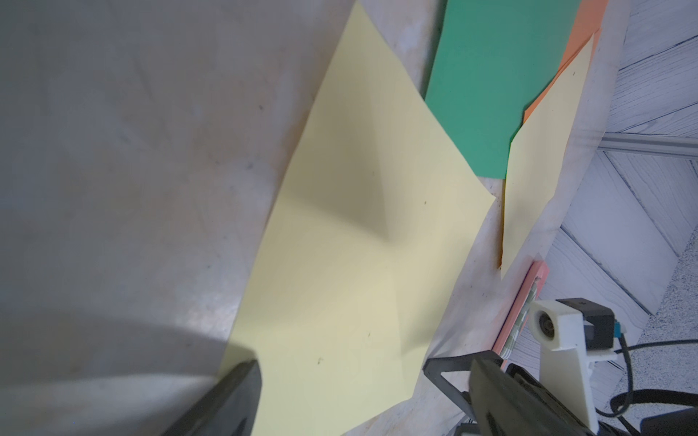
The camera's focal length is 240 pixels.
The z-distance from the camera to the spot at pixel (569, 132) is 30 cm.
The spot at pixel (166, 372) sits 7 cm from the camera.
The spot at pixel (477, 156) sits 15 cm from the camera.
